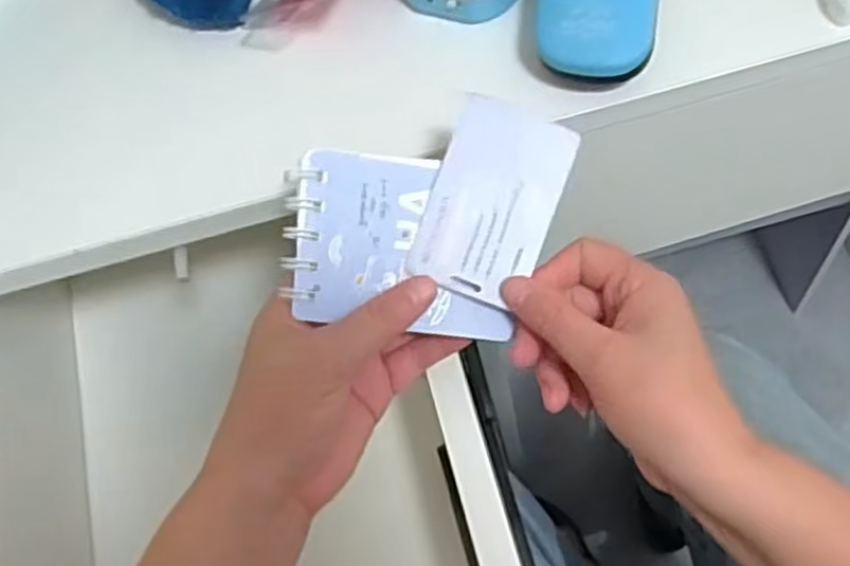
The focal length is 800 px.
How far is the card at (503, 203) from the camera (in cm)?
35.7
